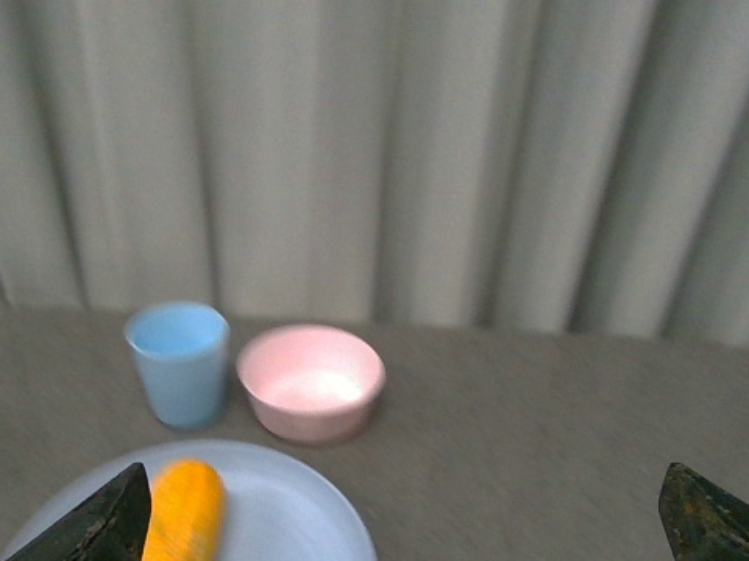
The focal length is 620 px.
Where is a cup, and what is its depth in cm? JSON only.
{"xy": [177, 340], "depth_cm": 53.7}
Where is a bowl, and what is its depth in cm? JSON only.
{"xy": [312, 377], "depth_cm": 57.6}
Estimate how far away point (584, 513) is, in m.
0.460
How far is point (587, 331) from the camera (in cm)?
71.3
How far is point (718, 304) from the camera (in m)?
0.671
